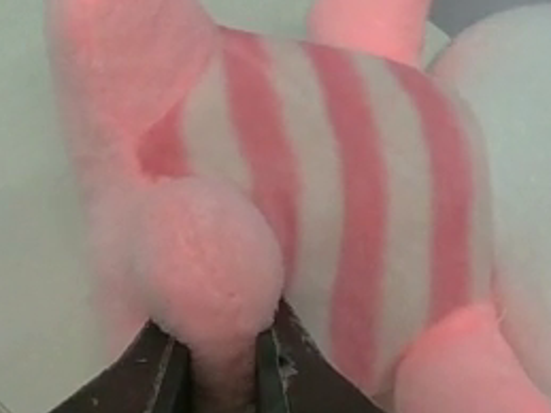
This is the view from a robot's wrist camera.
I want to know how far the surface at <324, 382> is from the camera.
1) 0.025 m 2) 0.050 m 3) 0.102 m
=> 3
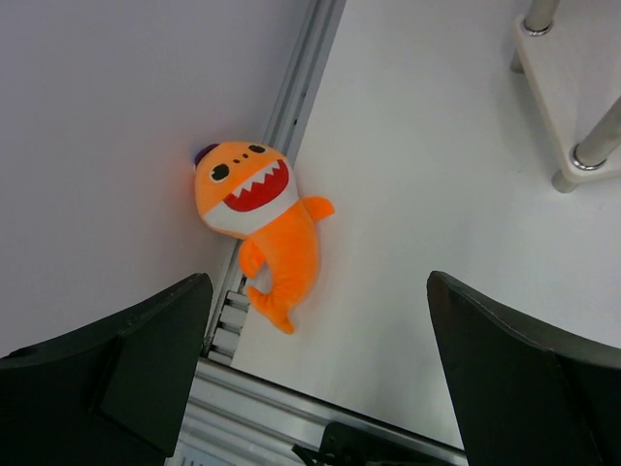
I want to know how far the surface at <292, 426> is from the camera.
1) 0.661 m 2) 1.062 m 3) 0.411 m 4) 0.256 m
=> 3
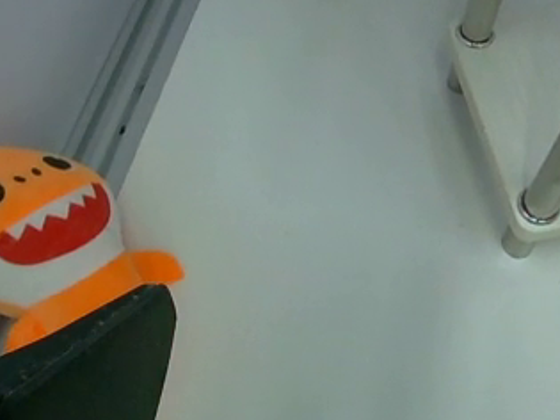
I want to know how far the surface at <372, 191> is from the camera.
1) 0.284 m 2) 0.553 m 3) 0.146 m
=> 2
